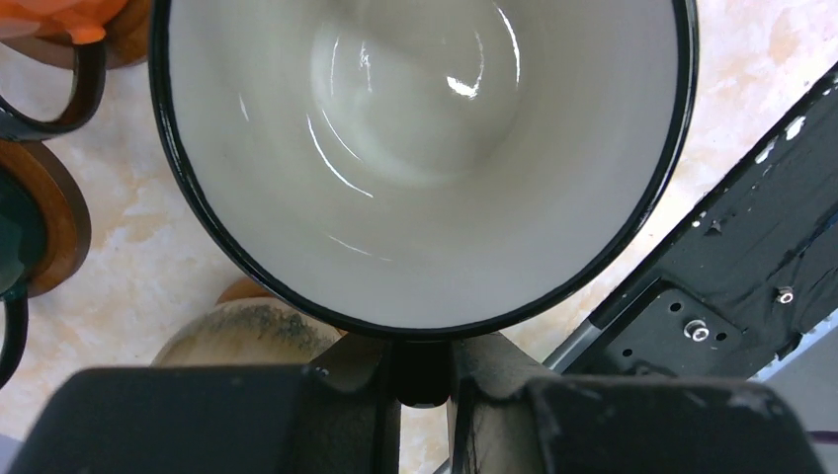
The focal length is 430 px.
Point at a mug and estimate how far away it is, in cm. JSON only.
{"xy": [341, 178], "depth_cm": 12.9}
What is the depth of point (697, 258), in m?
0.245
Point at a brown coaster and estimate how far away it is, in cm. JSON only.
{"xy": [30, 162], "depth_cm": 20.8}
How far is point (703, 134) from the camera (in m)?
0.217
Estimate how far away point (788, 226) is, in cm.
23.6
